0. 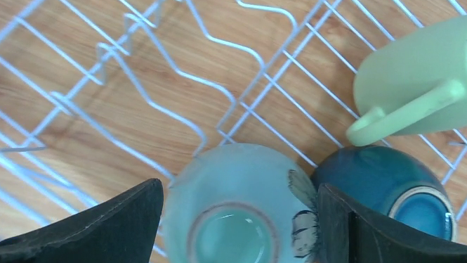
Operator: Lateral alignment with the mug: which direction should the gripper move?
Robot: right
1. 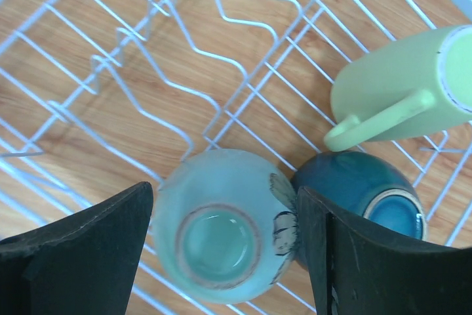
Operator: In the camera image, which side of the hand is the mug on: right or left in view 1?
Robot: right
